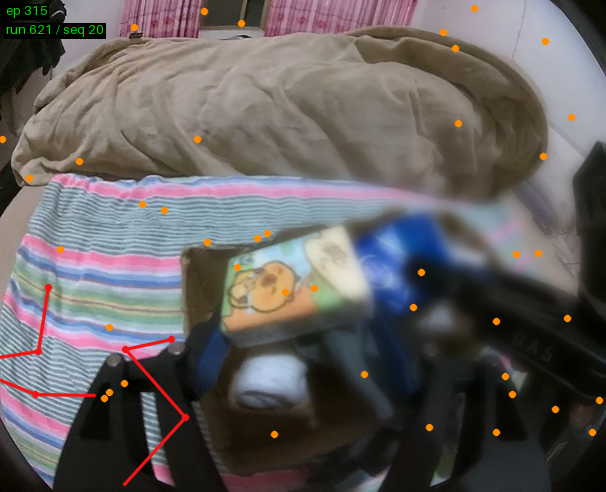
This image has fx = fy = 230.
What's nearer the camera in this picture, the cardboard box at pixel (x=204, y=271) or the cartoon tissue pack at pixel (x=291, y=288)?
cartoon tissue pack
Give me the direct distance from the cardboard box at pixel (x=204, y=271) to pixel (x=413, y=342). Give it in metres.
0.122
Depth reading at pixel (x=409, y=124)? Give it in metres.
0.264
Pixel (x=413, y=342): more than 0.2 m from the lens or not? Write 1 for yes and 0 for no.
0
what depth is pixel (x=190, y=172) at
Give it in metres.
0.260
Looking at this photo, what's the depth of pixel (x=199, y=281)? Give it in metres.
0.133
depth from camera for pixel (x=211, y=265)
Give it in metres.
0.137
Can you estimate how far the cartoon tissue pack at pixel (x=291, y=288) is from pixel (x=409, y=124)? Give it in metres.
0.293
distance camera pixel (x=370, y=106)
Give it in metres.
0.252
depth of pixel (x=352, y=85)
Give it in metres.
0.249
